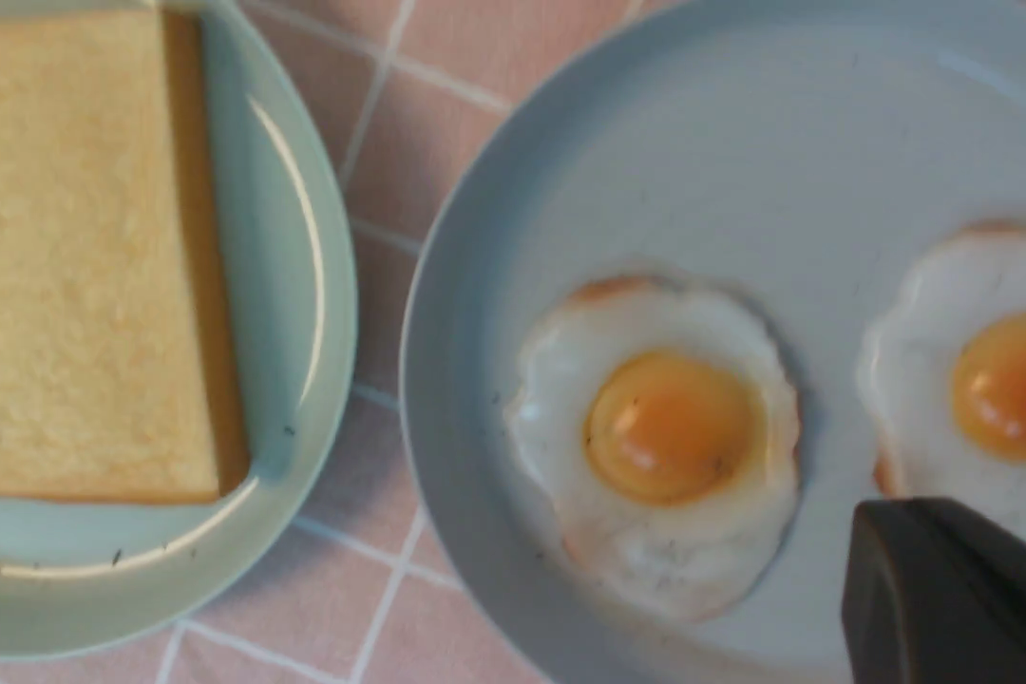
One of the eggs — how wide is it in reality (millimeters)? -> 66
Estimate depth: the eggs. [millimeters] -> 207
